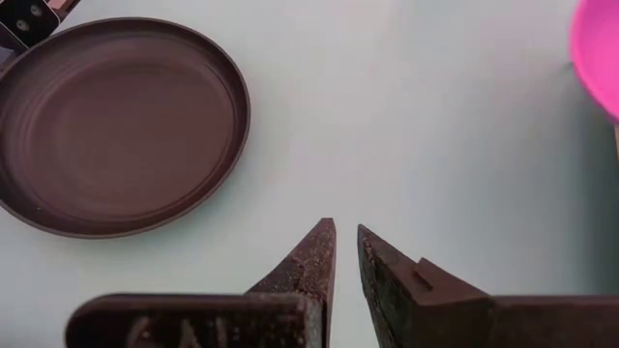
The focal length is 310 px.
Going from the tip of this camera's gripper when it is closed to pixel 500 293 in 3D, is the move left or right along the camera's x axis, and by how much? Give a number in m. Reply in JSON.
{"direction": "right", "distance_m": 0.140}

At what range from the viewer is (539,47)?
348 millimetres

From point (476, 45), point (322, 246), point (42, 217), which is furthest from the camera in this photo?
point (476, 45)

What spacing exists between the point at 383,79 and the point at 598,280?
25.1 cm

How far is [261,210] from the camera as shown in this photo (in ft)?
0.816

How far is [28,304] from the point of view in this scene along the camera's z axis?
20.8cm

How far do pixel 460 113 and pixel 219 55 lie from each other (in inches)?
9.18

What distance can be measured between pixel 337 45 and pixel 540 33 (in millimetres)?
241

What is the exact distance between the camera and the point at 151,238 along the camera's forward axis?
0.761ft

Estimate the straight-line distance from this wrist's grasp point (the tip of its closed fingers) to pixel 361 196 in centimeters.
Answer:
15.7

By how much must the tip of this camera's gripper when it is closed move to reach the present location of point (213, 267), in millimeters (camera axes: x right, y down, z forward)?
(-81, 48, 121)

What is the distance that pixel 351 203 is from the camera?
0.851 ft

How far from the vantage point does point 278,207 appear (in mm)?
251

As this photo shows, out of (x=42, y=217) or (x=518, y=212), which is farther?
(x=518, y=212)

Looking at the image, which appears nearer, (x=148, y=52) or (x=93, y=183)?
(x=93, y=183)

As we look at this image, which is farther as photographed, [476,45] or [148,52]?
[476,45]

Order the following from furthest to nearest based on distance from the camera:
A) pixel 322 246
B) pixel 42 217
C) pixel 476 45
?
pixel 476 45, pixel 42 217, pixel 322 246

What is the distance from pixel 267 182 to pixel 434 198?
0.143m

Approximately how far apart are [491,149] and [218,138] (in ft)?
0.817

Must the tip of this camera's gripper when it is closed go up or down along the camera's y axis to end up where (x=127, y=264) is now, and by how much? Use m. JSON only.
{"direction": "down", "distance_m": 0.045}

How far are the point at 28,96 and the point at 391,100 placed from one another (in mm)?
311

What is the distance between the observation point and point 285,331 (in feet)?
0.122

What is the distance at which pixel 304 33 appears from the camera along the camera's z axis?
1.039 ft

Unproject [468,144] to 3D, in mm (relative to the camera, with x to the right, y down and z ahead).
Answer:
(148, -29, 293)

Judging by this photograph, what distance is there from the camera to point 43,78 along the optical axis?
260mm

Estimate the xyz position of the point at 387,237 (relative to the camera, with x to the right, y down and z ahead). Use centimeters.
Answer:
(6.2, 4.9, 25.3)

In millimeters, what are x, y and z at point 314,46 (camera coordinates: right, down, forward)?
(5, -128, 313)
